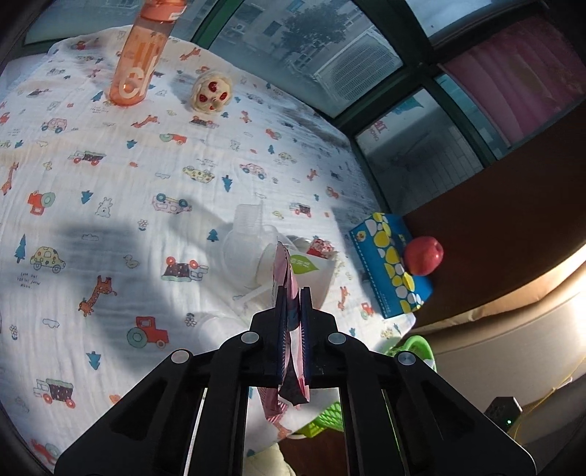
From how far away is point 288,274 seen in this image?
12.7 centimetres

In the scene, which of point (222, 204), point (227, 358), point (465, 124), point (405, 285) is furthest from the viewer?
point (465, 124)

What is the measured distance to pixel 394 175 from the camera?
3.750 feet

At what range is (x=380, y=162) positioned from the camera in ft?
3.489

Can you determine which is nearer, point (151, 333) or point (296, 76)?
point (151, 333)

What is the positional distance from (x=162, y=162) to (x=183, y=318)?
21.4 centimetres

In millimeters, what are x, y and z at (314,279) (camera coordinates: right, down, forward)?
(21, 45, 238)

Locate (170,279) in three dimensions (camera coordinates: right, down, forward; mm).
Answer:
(-138, 47, 219)

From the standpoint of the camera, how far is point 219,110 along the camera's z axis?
37.6 centimetres

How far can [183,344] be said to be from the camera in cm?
19.6

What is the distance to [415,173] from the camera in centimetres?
114.3

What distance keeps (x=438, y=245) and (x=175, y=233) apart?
0.472 metres

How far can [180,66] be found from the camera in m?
0.369

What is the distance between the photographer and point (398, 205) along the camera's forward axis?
1.212 m

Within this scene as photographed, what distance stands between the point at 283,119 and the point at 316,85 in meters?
0.218

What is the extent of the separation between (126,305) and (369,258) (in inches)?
17.52

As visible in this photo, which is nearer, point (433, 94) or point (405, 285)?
point (405, 285)
